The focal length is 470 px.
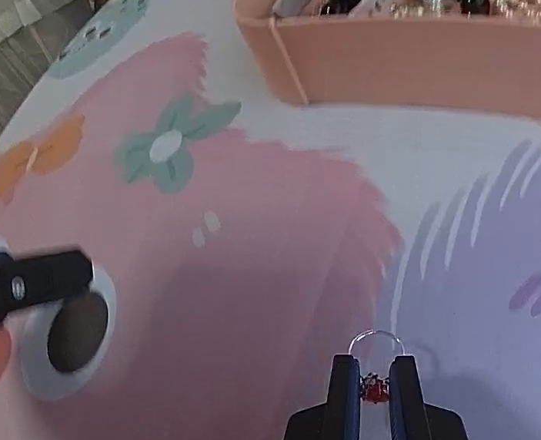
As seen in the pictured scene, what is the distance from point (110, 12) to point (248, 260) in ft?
1.22

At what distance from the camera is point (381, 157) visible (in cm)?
18.6

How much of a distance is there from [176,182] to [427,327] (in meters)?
0.14

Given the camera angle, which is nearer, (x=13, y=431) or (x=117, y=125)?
(x=13, y=431)

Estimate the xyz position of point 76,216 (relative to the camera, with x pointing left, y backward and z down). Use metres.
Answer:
(0.110, -0.251, -0.003)

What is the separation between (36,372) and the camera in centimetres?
20.2

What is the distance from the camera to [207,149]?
0.764 feet

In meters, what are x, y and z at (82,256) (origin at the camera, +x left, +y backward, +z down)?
(0.073, -0.173, 0.013)

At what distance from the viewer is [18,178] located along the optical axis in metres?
0.31

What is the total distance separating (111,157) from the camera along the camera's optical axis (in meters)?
0.27

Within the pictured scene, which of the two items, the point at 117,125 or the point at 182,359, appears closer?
the point at 182,359

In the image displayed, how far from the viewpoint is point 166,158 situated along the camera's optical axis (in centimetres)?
24.3

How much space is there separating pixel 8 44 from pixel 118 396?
1.46 m

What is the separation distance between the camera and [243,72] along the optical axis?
26.1 centimetres

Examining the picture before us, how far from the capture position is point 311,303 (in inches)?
6.39

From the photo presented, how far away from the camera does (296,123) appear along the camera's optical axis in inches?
8.56

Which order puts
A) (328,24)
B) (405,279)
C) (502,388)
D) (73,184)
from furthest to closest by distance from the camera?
(73,184) → (328,24) → (405,279) → (502,388)

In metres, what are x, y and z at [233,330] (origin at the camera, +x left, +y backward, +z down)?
(0.014, -0.169, 0.040)

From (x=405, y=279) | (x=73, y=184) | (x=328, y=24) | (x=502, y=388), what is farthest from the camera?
(x=73, y=184)

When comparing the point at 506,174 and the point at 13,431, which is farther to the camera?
the point at 13,431

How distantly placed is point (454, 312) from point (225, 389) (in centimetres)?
8.2

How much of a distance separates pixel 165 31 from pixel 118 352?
25.2 cm

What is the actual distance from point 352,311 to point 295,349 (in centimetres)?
2.3
